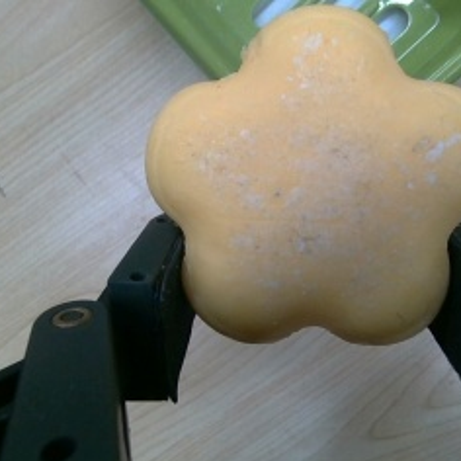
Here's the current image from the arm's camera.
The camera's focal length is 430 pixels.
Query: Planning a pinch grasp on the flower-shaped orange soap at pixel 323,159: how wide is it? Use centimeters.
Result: ~5.9 centimeters
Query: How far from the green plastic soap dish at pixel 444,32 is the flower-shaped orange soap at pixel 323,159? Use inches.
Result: ~4.7 inches
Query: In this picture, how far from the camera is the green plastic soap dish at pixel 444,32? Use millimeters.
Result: ~154 millimeters
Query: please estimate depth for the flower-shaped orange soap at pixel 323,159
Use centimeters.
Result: ~6.8 centimeters
